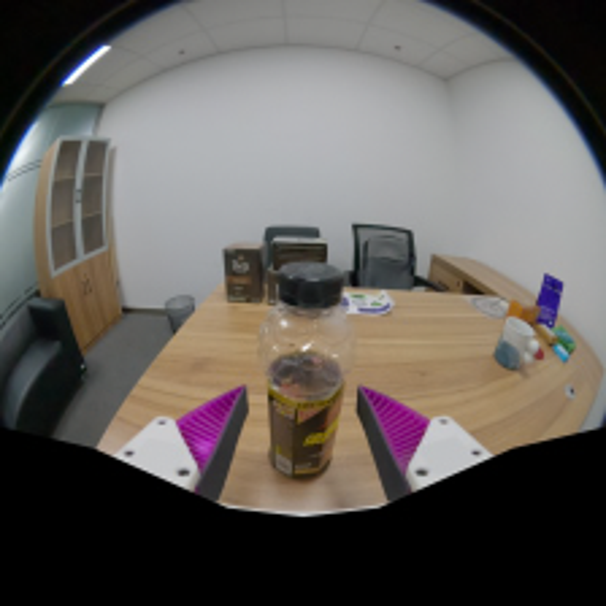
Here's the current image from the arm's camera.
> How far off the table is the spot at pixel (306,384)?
around 16.0 cm
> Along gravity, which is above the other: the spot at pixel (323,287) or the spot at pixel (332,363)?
the spot at pixel (323,287)
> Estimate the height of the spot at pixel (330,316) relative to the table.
around 20.2 cm
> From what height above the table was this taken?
around 26.8 cm
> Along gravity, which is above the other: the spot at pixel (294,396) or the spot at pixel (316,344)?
the spot at pixel (316,344)
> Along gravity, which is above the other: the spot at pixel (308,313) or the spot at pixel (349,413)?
the spot at pixel (308,313)
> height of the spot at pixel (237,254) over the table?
around 13.6 cm
